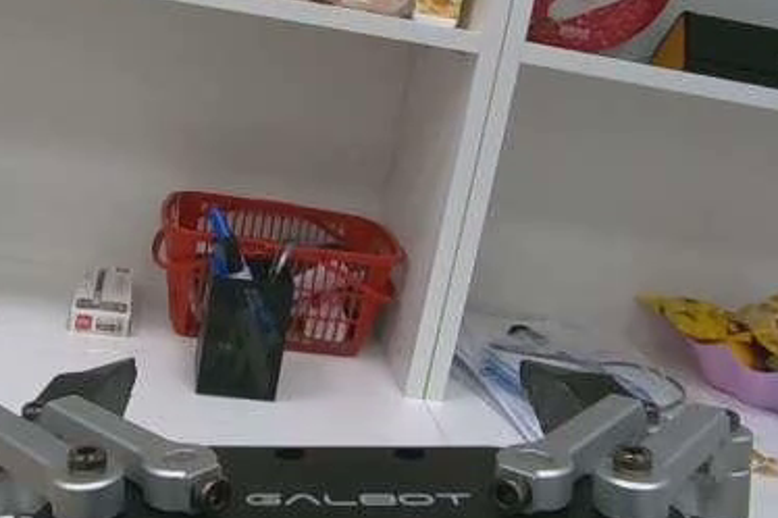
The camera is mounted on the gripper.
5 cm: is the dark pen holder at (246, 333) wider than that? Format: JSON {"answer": true}
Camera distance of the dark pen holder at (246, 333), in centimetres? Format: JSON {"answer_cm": 65.0}
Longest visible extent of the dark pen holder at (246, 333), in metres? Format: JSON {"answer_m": 0.113}
